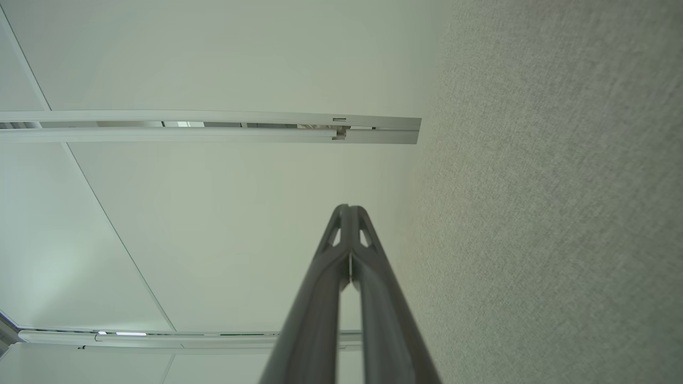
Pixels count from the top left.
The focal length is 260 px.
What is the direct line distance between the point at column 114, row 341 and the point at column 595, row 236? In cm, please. 141.6 centimetres
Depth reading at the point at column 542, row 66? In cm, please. 16.4 centimetres
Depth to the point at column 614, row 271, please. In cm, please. 12.2 centimetres
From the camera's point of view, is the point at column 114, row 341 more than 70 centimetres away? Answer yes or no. yes
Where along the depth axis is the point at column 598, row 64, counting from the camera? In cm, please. 12.8 centimetres
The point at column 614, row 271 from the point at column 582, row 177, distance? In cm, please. 5.0 centimetres
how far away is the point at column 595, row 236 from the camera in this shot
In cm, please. 13.2 centimetres
